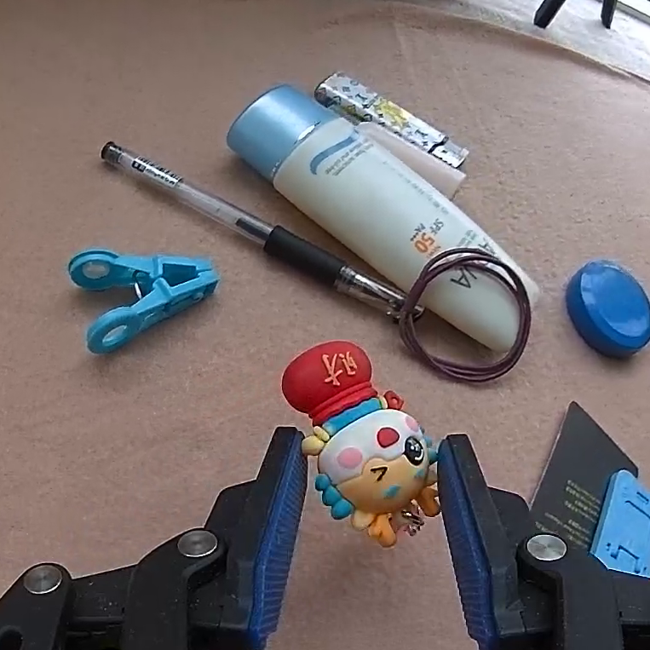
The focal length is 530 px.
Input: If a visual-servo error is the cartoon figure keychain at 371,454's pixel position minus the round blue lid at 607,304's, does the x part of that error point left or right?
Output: left
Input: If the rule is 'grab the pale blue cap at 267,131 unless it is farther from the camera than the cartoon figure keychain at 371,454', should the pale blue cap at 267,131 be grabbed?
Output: no
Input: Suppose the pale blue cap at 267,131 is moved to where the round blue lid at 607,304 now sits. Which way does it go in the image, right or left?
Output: right
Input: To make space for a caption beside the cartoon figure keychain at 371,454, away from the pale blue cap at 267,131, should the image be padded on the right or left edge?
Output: right
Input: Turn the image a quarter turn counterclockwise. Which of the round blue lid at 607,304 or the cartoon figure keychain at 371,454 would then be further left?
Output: the round blue lid
